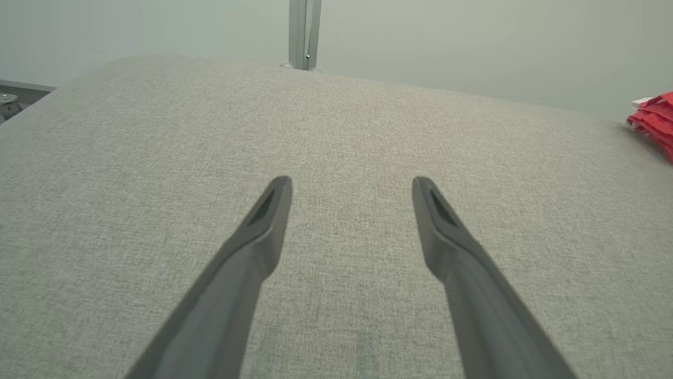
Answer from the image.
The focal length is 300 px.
[INFO] the spot at (670, 45) depth value: 56 cm
[INFO] the spot at (465, 69) / the spot at (524, 37) distance: 13 cm
[INFO] depth reading for the spot at (474, 141): 30 cm
